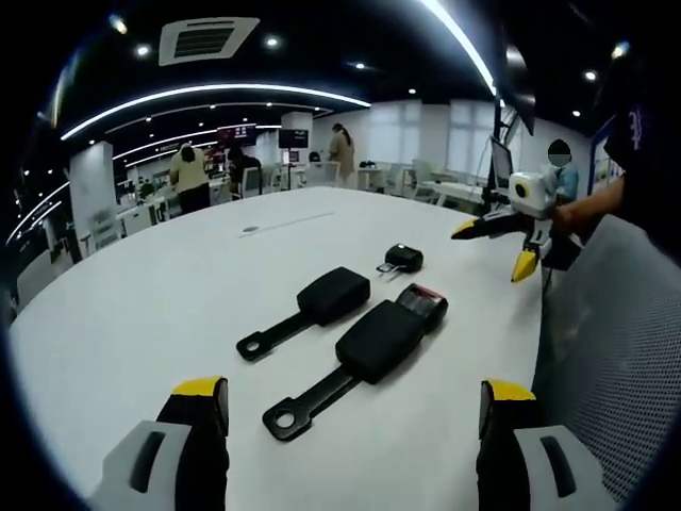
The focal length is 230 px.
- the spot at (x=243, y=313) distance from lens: 9.8 inches.
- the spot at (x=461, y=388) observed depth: 6.5 inches.
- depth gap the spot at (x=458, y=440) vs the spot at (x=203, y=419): 2.5 inches.
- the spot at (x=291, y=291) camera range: 11.6 inches.
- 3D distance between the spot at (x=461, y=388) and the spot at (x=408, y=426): 2.5 inches.
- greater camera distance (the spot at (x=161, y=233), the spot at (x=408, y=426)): The spot at (x=161, y=233).
